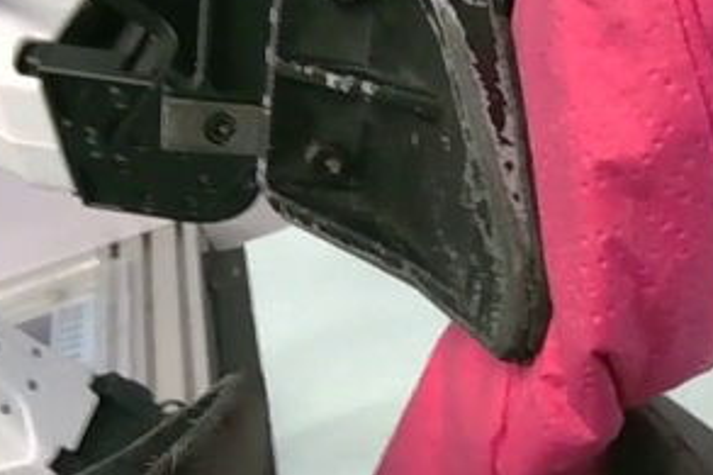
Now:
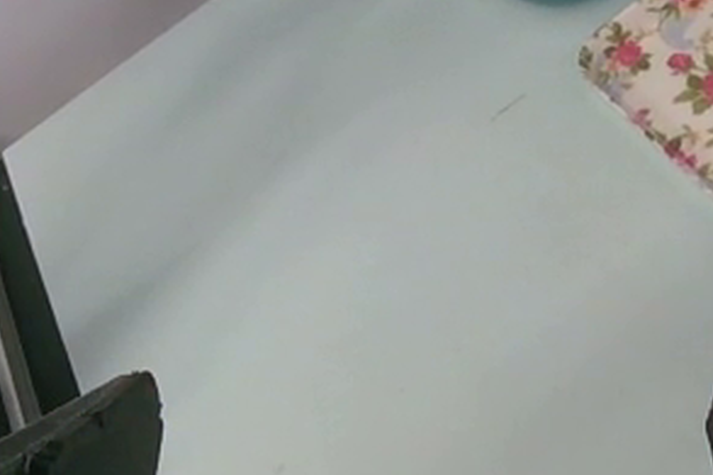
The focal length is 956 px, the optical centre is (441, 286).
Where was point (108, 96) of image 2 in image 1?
hidden
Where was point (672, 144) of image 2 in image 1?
out of view
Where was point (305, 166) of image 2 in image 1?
hidden
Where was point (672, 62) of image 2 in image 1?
out of view
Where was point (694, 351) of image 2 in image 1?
out of view
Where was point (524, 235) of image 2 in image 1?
out of view
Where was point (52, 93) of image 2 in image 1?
hidden
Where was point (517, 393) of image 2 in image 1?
out of view
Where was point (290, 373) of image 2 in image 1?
out of view
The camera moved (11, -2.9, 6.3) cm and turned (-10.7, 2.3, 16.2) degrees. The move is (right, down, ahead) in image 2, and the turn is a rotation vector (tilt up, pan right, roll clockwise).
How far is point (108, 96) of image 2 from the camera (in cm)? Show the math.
Match in image 1: hidden, so can't triangulate
Depth ≈ 69.5 cm
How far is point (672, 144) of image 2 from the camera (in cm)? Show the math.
Match in image 1: out of view, so can't triangulate
Depth ≈ 51.0 cm
